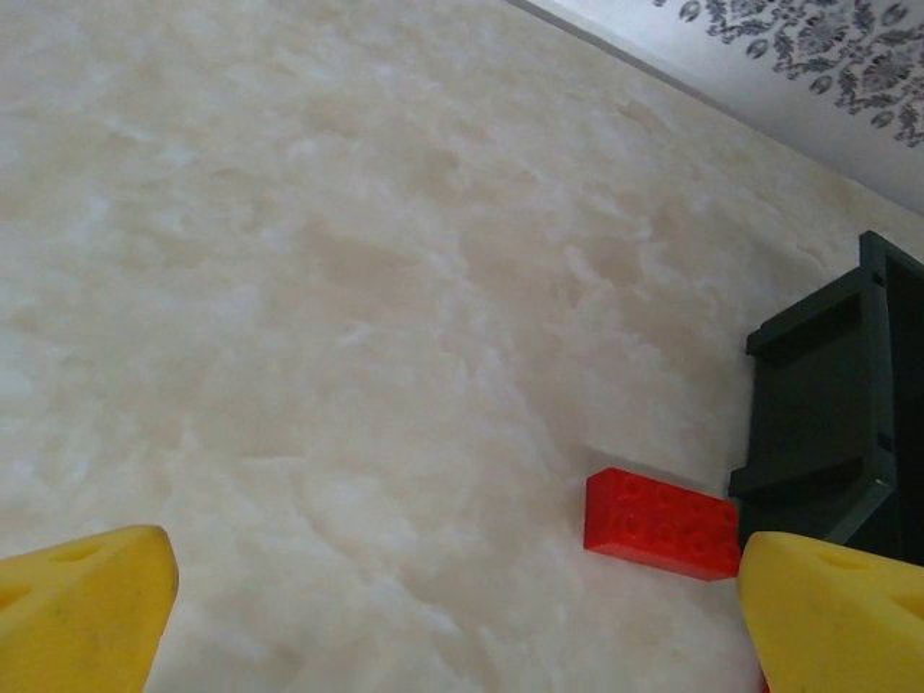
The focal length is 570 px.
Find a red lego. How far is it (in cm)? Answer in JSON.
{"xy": [653, 523], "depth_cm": 23.1}
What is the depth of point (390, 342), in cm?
25.0
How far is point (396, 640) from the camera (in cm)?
19.7
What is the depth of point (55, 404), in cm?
19.4
